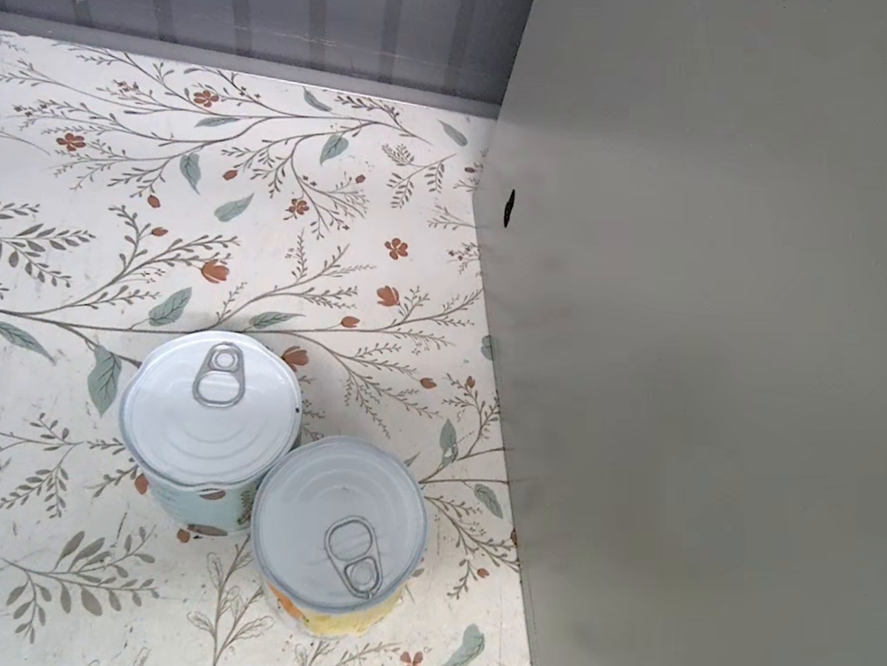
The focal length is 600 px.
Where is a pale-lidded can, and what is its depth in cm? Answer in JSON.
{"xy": [211, 405], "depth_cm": 26.8}
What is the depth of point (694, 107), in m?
0.19
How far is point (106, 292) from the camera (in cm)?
34.4
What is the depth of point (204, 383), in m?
0.27
